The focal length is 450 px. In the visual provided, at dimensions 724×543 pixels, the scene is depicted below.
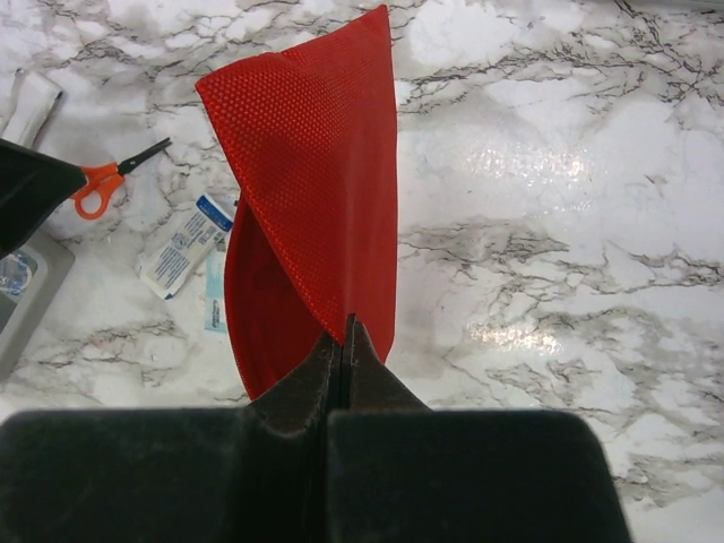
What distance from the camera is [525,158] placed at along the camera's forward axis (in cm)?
28.5

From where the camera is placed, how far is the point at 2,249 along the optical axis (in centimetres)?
23.0

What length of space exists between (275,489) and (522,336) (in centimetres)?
28.2

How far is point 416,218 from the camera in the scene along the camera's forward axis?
29.9cm

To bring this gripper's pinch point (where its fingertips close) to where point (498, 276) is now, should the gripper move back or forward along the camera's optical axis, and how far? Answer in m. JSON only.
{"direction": "forward", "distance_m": 0.150}

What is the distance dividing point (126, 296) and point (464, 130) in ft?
0.899

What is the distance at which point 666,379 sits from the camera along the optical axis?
0.974 feet

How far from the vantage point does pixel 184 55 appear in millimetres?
300

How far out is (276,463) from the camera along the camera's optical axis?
0.150ft

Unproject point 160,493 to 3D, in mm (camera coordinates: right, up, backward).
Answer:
(-14, -15, -31)

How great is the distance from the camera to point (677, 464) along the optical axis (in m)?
0.306

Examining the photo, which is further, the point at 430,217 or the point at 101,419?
the point at 430,217

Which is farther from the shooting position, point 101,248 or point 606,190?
point 101,248

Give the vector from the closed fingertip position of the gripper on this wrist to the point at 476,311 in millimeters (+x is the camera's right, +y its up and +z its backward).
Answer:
(83, -6, -156)

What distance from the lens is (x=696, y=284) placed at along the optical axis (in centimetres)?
28.5

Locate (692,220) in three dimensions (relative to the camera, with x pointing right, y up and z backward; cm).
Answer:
(20.8, 3.4, -27.8)

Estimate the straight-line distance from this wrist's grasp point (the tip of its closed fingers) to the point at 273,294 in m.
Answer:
0.037

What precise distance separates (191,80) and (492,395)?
30.3 cm

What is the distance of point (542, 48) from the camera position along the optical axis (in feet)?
0.894

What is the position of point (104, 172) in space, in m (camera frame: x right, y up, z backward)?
(-0.189, 0.074, -0.319)

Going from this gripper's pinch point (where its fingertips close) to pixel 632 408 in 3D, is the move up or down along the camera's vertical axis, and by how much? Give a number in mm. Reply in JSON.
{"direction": "down", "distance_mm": 74}

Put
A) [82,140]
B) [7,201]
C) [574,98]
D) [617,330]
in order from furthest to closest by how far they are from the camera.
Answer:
[82,140], [617,330], [574,98], [7,201]

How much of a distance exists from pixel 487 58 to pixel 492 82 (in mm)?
15

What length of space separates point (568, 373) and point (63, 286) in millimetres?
380

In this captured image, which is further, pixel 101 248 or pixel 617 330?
pixel 101 248

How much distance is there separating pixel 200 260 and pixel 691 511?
390mm

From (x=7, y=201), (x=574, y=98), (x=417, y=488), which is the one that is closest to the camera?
(x=417, y=488)
